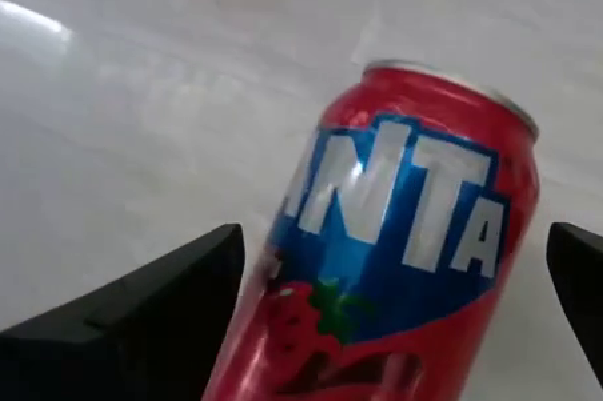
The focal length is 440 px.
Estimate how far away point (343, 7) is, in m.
0.17
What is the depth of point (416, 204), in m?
0.09
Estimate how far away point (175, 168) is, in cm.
17.5
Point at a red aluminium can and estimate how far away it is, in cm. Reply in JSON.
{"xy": [376, 284], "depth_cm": 9.0}
